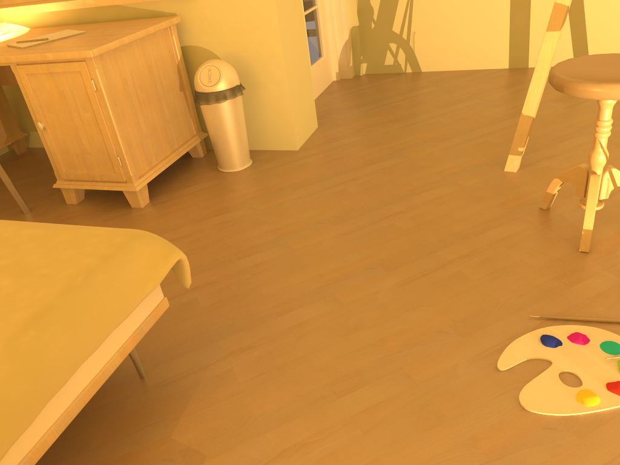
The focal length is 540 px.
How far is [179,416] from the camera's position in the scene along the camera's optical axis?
54.8 inches

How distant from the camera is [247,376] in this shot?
1.48 m

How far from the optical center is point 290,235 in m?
2.10

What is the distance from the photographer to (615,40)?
3.32m

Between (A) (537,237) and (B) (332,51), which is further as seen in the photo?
(B) (332,51)

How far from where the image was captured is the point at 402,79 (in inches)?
146

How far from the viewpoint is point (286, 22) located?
261 cm

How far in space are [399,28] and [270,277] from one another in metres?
2.51

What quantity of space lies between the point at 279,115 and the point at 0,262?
5.58 feet

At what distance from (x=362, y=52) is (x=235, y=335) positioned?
282 centimetres

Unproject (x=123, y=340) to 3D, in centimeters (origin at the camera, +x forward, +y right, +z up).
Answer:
(135, -47, -27)

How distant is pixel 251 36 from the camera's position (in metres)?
2.60

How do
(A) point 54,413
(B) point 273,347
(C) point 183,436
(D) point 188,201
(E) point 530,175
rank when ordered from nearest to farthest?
(A) point 54,413 → (C) point 183,436 → (B) point 273,347 → (E) point 530,175 → (D) point 188,201

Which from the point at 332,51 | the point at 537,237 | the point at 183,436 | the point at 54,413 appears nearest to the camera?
the point at 54,413

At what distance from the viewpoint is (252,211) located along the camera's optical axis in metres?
2.32

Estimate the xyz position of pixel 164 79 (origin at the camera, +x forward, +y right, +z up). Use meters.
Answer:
(2.62, -0.71, 0.75)

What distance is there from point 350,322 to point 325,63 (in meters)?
2.55

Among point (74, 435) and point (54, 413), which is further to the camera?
point (74, 435)

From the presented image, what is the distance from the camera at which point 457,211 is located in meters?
2.09

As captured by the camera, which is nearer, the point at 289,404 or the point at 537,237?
the point at 289,404

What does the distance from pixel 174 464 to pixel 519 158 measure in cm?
180

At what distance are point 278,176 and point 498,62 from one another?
1.95 metres

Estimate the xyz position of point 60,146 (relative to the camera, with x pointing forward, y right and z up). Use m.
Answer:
(2.46, -1.14, 0.39)
